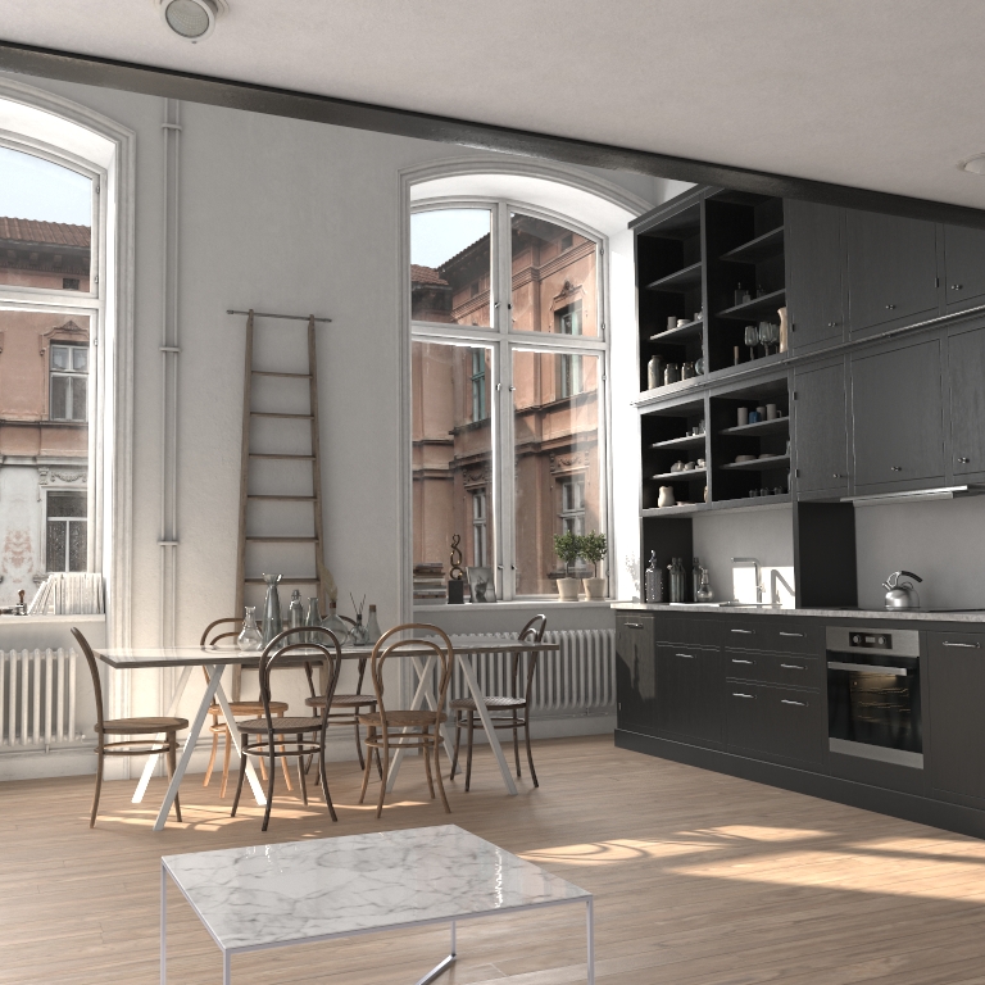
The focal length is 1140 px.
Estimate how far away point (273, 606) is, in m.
5.95
